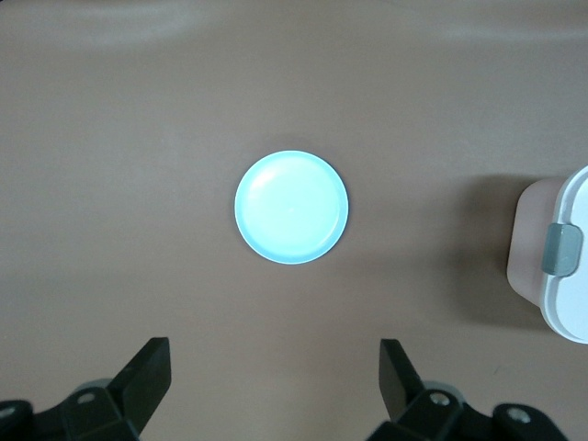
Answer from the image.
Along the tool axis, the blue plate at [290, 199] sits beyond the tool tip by 43.4 cm.
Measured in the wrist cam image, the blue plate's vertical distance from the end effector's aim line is 6.5 cm up.
